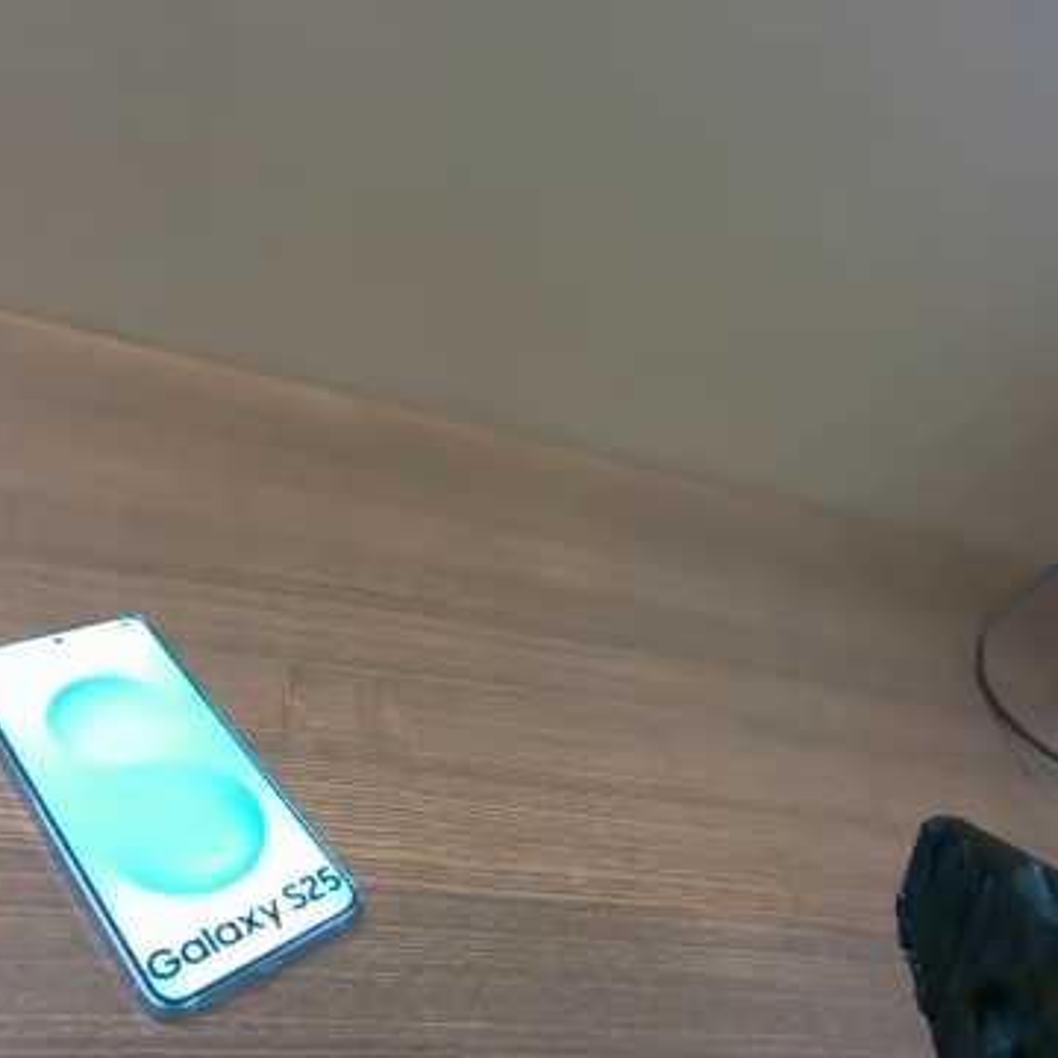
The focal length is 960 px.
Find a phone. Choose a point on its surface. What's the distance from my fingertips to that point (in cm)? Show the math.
Where the fingertips would meet: pixel (438, 869), depth ≈ 9.5 cm
Phone: pixel (216, 883), depth ≈ 27.8 cm
Ahead = object depth − fingertip depth = 27.8 − 9.5 = 18.3 cm
Right of the fingertips ≈ -6.7 cm
Down from the fingertips ≈ 6.9 cm
Straight-line distance = √(ahead² + right² + down²) = √(18.3² + (-6.7)² + 6.9²) = 20.7 cm
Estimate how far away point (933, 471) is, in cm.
75.0
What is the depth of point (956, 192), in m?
0.621
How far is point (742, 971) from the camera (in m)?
0.326
